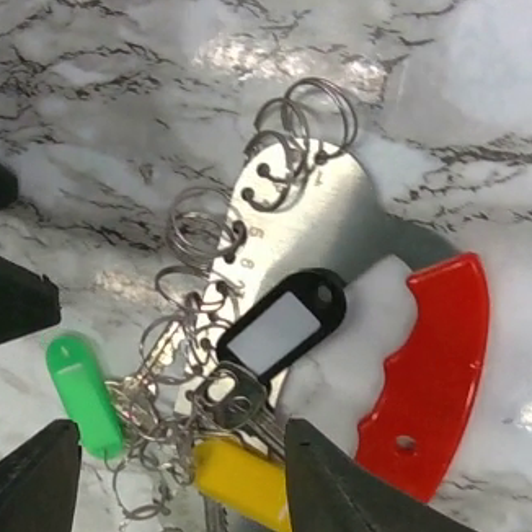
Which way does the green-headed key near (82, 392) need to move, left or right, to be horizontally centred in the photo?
right
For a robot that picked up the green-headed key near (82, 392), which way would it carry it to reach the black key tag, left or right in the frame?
right
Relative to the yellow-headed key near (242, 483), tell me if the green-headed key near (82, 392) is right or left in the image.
left
